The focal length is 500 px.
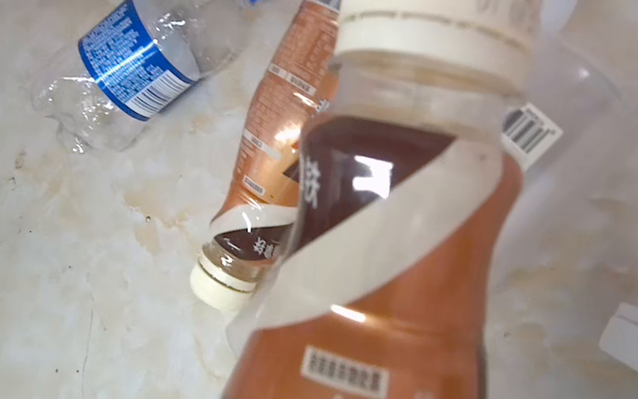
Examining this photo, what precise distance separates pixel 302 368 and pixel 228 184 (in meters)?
0.231

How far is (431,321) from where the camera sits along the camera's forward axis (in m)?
0.070

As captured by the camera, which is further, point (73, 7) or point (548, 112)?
point (73, 7)

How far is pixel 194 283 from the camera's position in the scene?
9.85 inches

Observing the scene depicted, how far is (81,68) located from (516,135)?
237 millimetres

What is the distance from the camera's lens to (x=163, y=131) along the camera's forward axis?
12.80 inches

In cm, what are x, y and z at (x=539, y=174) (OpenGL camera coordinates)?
(7.5, 0.8, -17.0)

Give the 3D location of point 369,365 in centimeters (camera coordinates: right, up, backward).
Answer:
(0.7, -2.1, -6.8)

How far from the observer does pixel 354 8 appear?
0.263ft

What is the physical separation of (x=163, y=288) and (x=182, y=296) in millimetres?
15

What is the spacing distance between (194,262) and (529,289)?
0.178 meters

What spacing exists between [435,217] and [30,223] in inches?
14.17

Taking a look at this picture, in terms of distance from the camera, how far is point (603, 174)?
0.700 feet

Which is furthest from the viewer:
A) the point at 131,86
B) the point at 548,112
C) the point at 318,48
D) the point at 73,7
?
the point at 73,7

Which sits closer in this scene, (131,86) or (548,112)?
(548,112)

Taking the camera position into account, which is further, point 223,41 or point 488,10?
point 223,41

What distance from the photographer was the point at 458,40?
71 millimetres

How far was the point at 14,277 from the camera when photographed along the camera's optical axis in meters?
0.348

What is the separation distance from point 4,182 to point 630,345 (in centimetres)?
40.7

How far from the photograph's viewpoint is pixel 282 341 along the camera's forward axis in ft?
0.238

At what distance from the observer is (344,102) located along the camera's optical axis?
0.079m

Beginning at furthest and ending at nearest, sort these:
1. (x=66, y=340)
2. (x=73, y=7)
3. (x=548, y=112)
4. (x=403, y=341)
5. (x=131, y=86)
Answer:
(x=73, y=7) > (x=66, y=340) > (x=131, y=86) > (x=548, y=112) > (x=403, y=341)

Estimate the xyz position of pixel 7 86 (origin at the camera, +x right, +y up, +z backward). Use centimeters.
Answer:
(-25.7, 8.8, -41.0)
